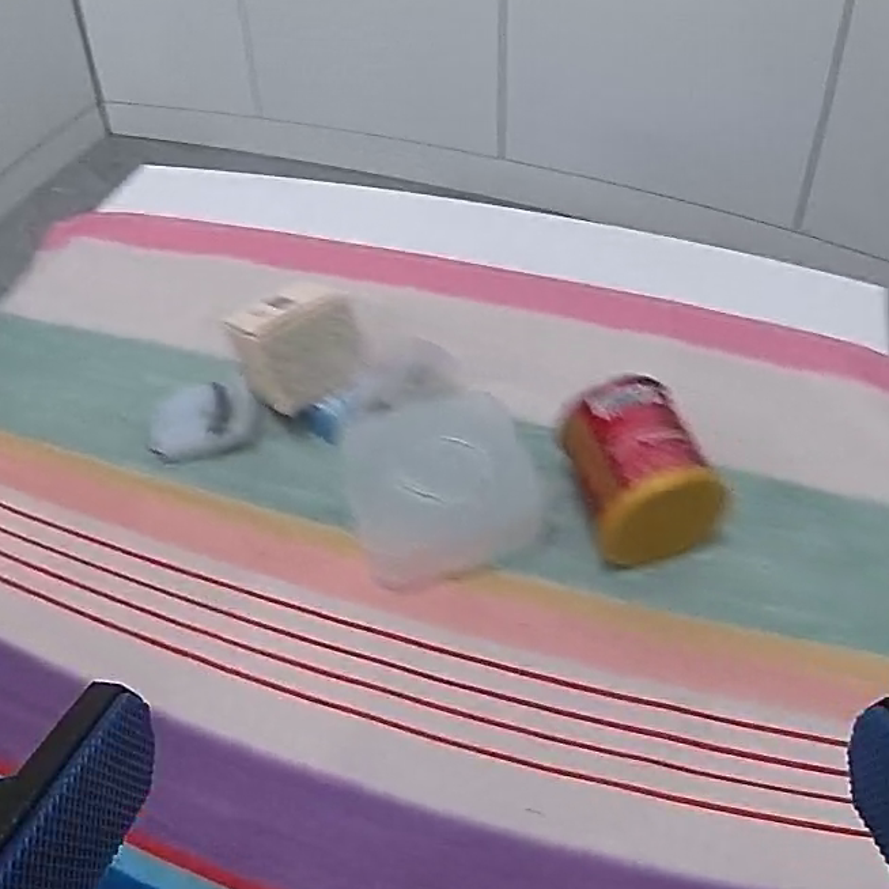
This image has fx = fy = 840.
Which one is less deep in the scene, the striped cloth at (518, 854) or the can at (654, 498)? striped cloth
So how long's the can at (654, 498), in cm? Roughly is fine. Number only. 8
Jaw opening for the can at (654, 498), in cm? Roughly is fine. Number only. 5
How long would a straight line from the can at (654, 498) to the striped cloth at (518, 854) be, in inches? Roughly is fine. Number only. 6
